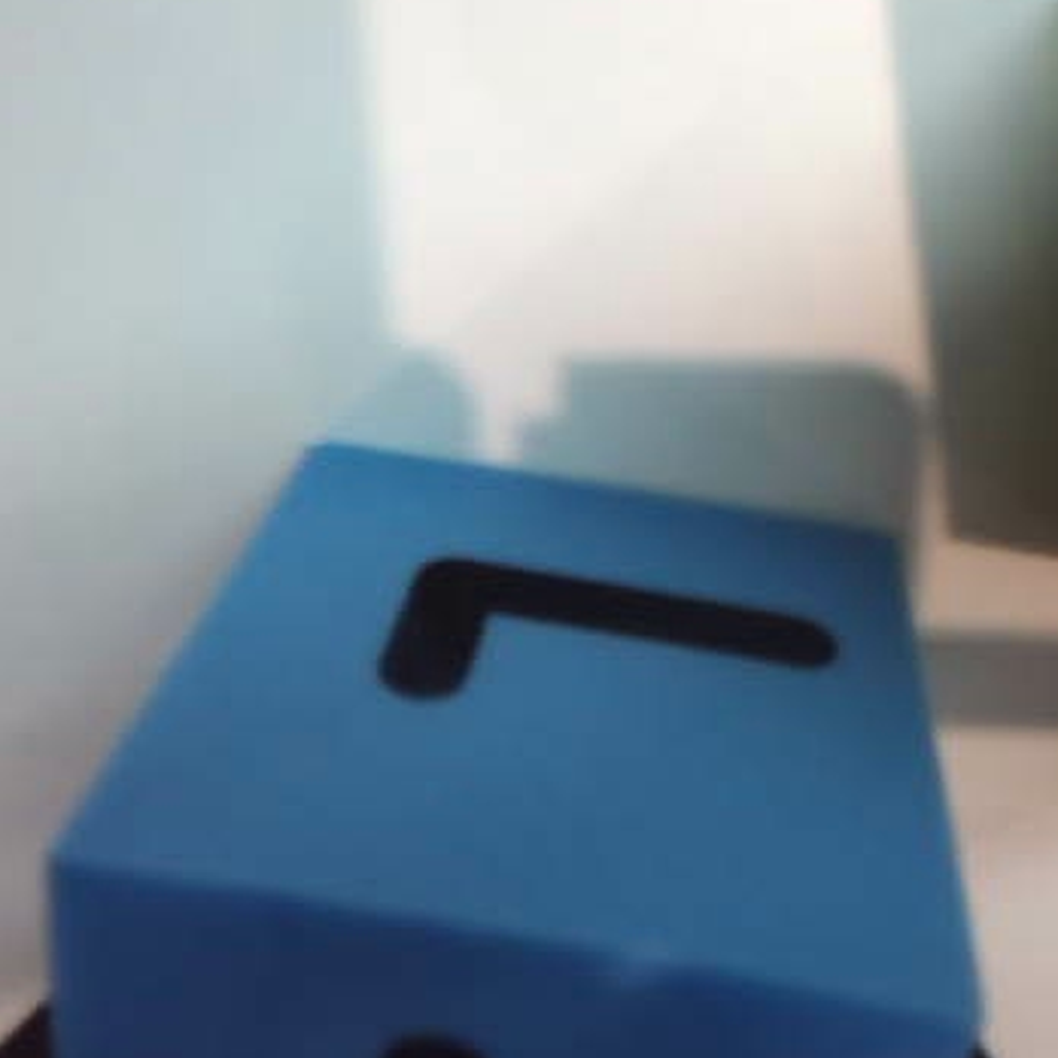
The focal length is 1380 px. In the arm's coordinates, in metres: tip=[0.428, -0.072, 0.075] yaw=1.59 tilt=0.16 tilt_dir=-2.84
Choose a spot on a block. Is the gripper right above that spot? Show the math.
Block: pixel (521, 804)
Going straight down, the gripper lands at: (565, 678)
Gap right in the picture ≈ 0.002 m
Gap up in the picture ≈ 0.021 m (as if seen from straight overhead; perspective puts the point's pixel below the landing spot)
Picture right, in the arm's axes = (cos(yaw), sin(yaw)) = (cos(1.59), sin(1.59)) = (-0.019, 1.000)
Picture up, in the arm's axes = (-sin(yaw), cos(yaw)) = (-1.000, -0.019)
Move = gap right · picture right + gap up · picture up = 0.002 · (-0.019, 1.000) + 0.021 · (-1.000, -0.019) = (-0.021, 0.002) m
Target = tip + move = (0.428, -0.072) + (-0.021, 0.002) = (0.407, -0.070) m
Distance to move = √((-0.021)² + 0.002²) = 0.021 m
Lined up (within 0.02 m)? 0.021 ≥ 0.02, so no
